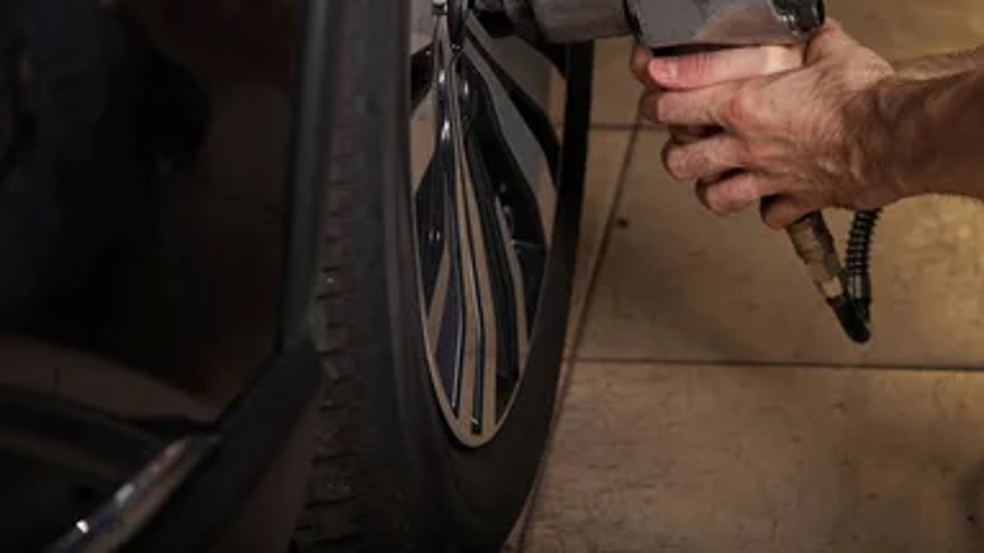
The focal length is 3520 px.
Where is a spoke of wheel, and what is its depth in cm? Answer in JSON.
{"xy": [474, 286], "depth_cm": 195.3}
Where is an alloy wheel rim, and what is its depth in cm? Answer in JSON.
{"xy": [456, 45], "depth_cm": 192.0}
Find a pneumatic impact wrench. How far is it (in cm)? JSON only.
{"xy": [689, 11], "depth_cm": 192.7}
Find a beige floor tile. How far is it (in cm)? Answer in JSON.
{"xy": [779, 307], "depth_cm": 226.3}
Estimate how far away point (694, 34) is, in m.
1.937
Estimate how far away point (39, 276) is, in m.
1.564
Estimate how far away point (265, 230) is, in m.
1.662
